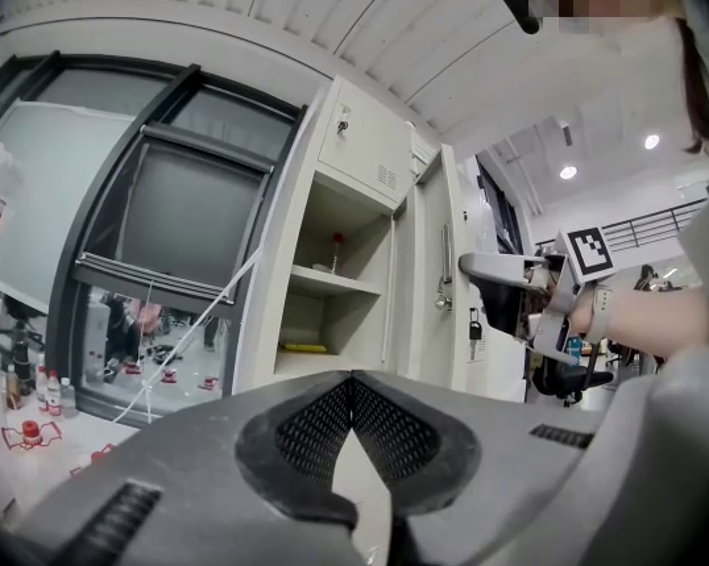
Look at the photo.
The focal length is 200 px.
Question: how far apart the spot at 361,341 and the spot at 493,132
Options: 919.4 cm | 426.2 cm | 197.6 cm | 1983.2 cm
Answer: 197.6 cm

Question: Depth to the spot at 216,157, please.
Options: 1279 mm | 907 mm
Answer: 907 mm

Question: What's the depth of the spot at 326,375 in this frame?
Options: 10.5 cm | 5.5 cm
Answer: 10.5 cm

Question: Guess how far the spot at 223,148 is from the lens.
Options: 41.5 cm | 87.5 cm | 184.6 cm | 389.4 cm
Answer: 87.5 cm

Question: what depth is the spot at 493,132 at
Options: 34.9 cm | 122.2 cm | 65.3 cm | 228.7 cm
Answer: 122.2 cm

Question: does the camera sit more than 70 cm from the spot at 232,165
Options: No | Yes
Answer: Yes

